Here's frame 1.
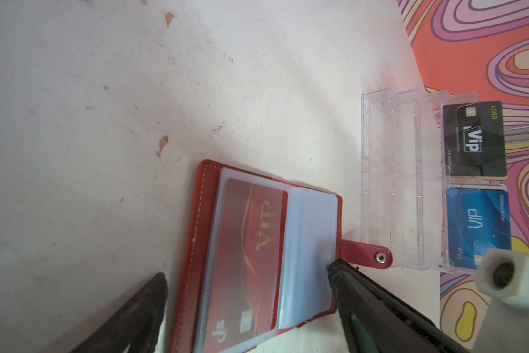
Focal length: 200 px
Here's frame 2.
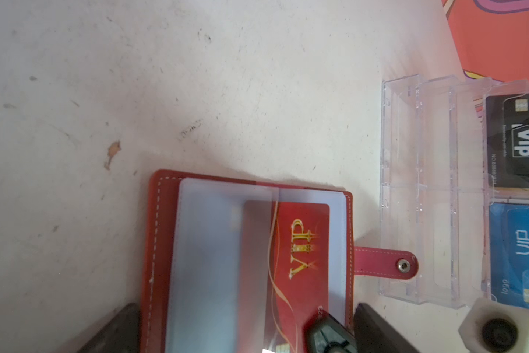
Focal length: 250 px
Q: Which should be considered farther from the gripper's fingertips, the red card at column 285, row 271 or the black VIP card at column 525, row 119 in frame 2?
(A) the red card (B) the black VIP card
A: B
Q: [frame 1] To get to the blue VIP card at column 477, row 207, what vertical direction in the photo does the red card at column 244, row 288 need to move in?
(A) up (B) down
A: A
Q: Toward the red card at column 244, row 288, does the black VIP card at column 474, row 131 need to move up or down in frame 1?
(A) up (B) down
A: B
